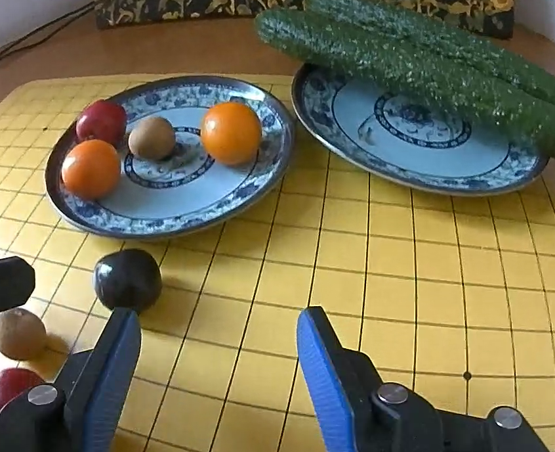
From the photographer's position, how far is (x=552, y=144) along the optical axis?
0.604 ft

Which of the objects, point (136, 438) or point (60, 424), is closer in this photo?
point (60, 424)

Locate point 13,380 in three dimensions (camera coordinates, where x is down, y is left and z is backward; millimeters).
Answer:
(60, 97, -120)

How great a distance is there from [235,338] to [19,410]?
0.104 meters

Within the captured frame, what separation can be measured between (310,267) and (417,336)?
57 millimetres

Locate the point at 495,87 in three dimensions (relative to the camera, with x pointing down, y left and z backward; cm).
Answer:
(-7.5, -12.6, -19.6)

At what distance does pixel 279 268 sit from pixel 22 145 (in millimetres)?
219

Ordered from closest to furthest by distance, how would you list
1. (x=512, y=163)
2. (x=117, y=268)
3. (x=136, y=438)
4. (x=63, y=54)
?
(x=136, y=438) → (x=117, y=268) → (x=512, y=163) → (x=63, y=54)

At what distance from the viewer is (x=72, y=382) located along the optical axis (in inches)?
2.98

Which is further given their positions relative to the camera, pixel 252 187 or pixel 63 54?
pixel 63 54

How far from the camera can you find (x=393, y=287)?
174 millimetres

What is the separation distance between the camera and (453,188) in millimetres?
187

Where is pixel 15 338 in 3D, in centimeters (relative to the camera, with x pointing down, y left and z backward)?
(4.7, 10.4, -13.4)

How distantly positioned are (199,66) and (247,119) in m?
0.149

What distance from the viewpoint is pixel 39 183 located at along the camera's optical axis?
0.739ft

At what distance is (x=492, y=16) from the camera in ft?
1.185

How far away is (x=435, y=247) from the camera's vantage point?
188 millimetres

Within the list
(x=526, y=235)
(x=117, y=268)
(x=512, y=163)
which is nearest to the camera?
(x=117, y=268)

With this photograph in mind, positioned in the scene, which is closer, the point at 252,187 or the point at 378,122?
the point at 252,187

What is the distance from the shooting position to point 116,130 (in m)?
0.223

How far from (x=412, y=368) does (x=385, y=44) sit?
0.183 meters

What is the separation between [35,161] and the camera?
24.2cm

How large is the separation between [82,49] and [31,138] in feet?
0.572
